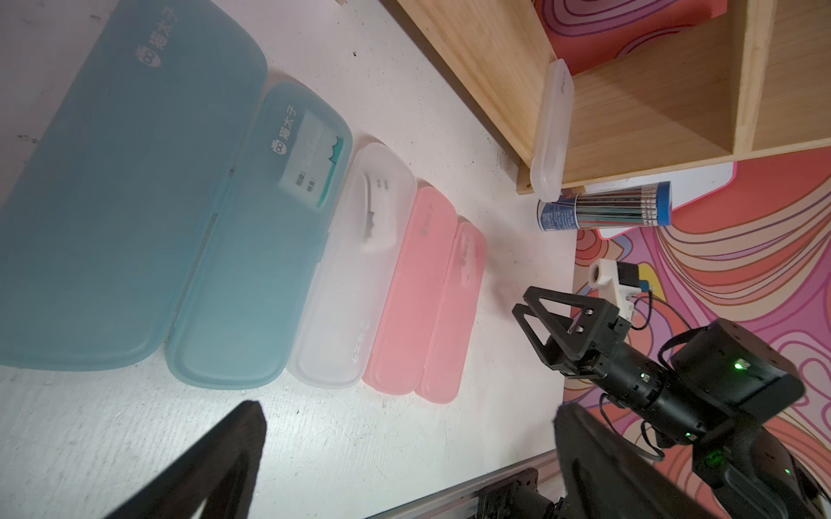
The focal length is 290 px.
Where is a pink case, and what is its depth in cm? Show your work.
Location: (413, 298)
Endpoints: (387, 393), (444, 196)
Size in pixels = sqrt((444 - 387)^2 + (393 - 196)^2) = 205 px
Actual size ≈ 21.6 cm
Distance = focal length * actual size / size in pixels = 290 * 21.6 / 205 = 30.6 cm
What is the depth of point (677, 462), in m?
0.573
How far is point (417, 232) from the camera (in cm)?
32.5
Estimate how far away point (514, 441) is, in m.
0.509
